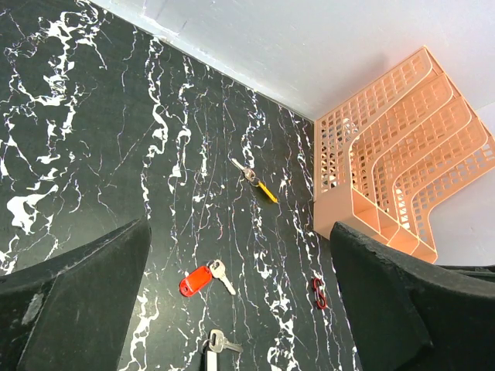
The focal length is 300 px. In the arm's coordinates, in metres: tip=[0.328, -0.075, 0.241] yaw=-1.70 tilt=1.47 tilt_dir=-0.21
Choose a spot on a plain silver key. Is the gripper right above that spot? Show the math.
Plain silver key: at (217, 267)
Going straight down, the gripper lands at: (93, 300)
Gap right in the image ≈ 0.145 m
Gap up in the image ≈ 0.064 m
Image right, in the arm's axes = (cos(yaw), sin(yaw)) = (cos(-1.70), sin(-1.70)) = (-0.129, -0.992)
Image up, in the arm's axes = (-sin(yaw), cos(yaw)) = (0.992, -0.129)
Move = gap right · image right + gap up · image up = 0.145 · (-0.129, -0.992) + 0.064 · (0.992, -0.129) = (0.045, -0.152) m
Goal = tip + move = (0.328, -0.075) + (0.045, -0.152) = (0.373, -0.227) m
Distance to move = √(0.045² + (-0.152)²) = 0.159 m
Lined up (within 0.02 m)? 0.159 ≥ 0.02, so no
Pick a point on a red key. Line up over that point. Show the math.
Red key: at (199, 277)
Going straight down, the gripper lands at: (93, 300)
Gap right in the image ≈ 0.117 m
Gap up in the image ≈ 0.044 m
Image right, in the arm's axes = (cos(yaw), sin(yaw)) = (cos(-1.70), sin(-1.70)) = (-0.129, -0.992)
Image up, in the arm's axes = (-sin(yaw), cos(yaw)) = (0.992, -0.129)
Move = gap right · image right + gap up · image up = 0.117 · (-0.129, -0.992) + 0.044 · (0.992, -0.129) = (0.029, -0.122) m
Goal = tip + move = (0.328, -0.075) + (0.029, -0.122) = (0.357, -0.197) m
Distance to move = √(0.029² + (-0.122)²) = 0.125 m
Already lined up (within 0.02 m)? 0.125 ≥ 0.02, so no
